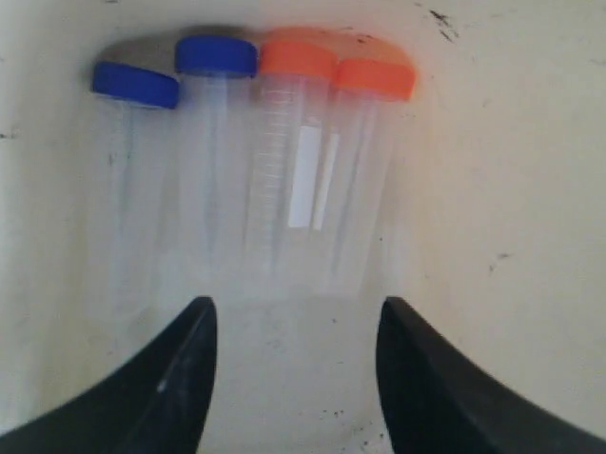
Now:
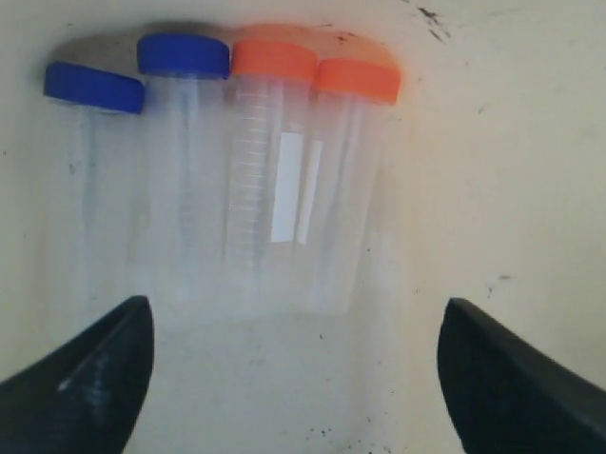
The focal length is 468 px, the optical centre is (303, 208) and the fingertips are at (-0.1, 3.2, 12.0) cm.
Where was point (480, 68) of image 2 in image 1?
[486, 64]
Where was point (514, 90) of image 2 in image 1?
[515, 85]
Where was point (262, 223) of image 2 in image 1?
[281, 210]
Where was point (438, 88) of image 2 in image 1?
[448, 84]
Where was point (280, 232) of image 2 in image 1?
[297, 218]
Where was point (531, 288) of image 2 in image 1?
[527, 266]
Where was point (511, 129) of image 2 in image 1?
[512, 121]
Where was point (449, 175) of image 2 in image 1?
[457, 166]
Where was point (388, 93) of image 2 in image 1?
[402, 90]
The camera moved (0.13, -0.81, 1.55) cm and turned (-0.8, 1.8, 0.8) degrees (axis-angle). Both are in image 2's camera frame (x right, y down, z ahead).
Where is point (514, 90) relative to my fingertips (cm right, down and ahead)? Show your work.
Match in image 1: (515, 85)
Lens distortion: small
Without the rotation = (515, 85) rotated by (0.8, -1.8, -0.8) degrees = (497, 77)
Disparity in x = 497 - 514 = -17 px
Pixels from centre = 497 - 303 = 194 px
Depth = (focal length · move right - pixels from centre · move ahead) / disparity = (468 · 0.13 - 194 · 1.55) / (-17) = (60.84 - 300.7) / (-17) = -239.86 / (-17) = 14.1 cm
Right of the camera = (x - centre x) · depth / focal length = (514 - 303) · 14.1 / 468 = 6.4 cm
Down from the camera = (y - centre y) · depth / focal length = (90 - 208) · 14.1 / 468 = -3.6 cm
From the fingertips = (right, down, depth) - fingertips = (6.4, -3.6, 14.1) - (-0.1, 3.2, 12.0) = (6.5, -6.8, 2.1) cm
Is that point where the fingertips would close? no
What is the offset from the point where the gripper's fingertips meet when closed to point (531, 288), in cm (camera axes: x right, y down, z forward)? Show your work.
Match in image 1: (527, 266)
Lens distortion: small
Without the rotation = (527, 266) rotated by (0.8, -1.8, -0.8) degrees = (510, 256)
Disparity in y = 256 - 288 = -32 px
Pixels from centre = 256 - 208 = 48 px
Depth = (focal length · move down - pixels from centre · move ahead) / disparity = (468 · (-0.81) - 48 · 1.55) / (-32) = (-379.08 - 74.4) / (-32) = -453.48 / (-32) = 14.2 cm
Right of the camera = (x - centre x) · depth / focal length = (531 - 303) · 14.2 / 468 = 6.9 cm
Down from the camera = (y - centre y) · depth / focal length = (288 - 208) · 14.2 / 468 = 2.4 cm
From the fingertips = (right, down, depth) - fingertips = (6.9, 2.4, 14.2) - (-0.1, 3.2, 12.0) = (7.0, -0.8, 2.2) cm
Is that point where the fingertips would close? no
